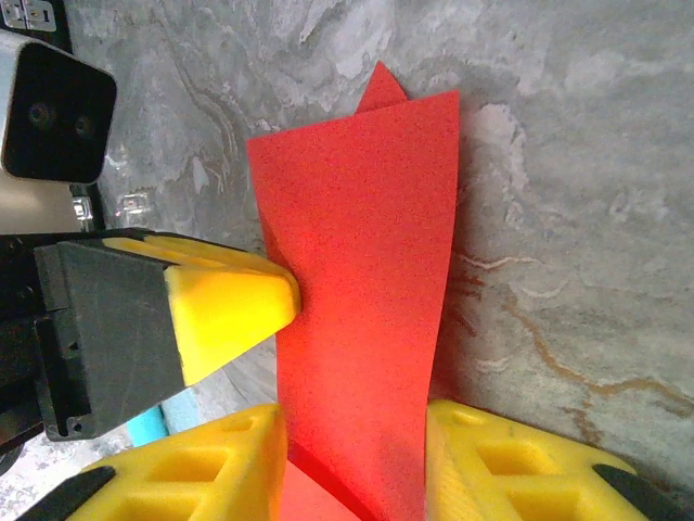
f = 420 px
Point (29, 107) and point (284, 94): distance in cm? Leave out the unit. 7.8
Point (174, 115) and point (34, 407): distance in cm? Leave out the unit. 15.4
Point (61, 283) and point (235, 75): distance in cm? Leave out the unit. 9.4
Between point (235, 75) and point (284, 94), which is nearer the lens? point (284, 94)
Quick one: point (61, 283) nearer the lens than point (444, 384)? no
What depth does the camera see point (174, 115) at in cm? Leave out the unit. 22.3
